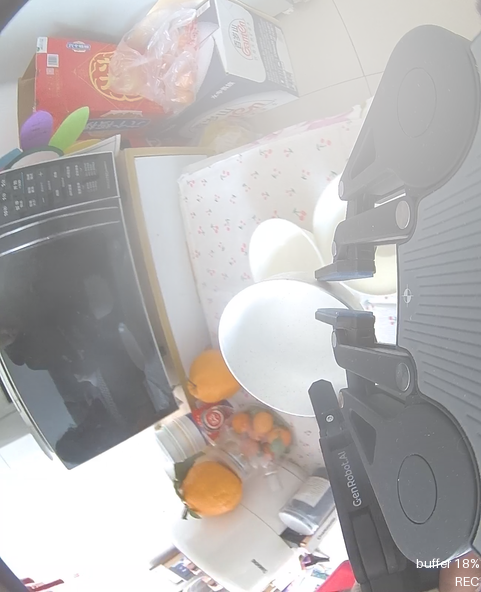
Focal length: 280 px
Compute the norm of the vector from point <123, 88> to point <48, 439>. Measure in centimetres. 62.3cm
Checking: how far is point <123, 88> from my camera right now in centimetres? 38.3cm
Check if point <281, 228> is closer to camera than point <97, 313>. yes
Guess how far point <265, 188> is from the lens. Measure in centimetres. 32.5cm
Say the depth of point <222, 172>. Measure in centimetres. 36.0cm
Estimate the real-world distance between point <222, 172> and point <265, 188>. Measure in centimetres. 7.9cm
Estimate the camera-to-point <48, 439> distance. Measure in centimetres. 27.4cm
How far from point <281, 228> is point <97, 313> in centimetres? 27.7cm
